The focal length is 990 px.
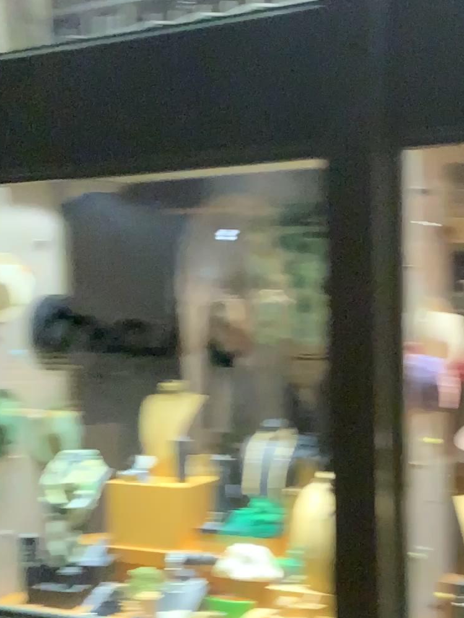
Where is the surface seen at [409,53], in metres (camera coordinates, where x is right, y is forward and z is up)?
(0.59, 3.28, 0.84)

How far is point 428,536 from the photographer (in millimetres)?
3467

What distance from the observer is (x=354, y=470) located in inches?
131

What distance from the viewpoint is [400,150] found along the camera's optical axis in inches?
129

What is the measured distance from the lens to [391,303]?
3.24m

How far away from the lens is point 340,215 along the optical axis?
3.33 m

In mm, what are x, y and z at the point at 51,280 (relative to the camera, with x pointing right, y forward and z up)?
(-843, 4702, 130)

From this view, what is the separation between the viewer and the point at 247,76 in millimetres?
3621

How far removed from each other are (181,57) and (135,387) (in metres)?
1.83

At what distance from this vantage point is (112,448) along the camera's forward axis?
4.90 metres

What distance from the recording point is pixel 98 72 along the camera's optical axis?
3959 mm

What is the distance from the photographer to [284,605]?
4.03m

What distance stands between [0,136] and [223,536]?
2.03 meters

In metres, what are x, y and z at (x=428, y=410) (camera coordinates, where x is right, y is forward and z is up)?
(0.68, 3.40, -0.35)
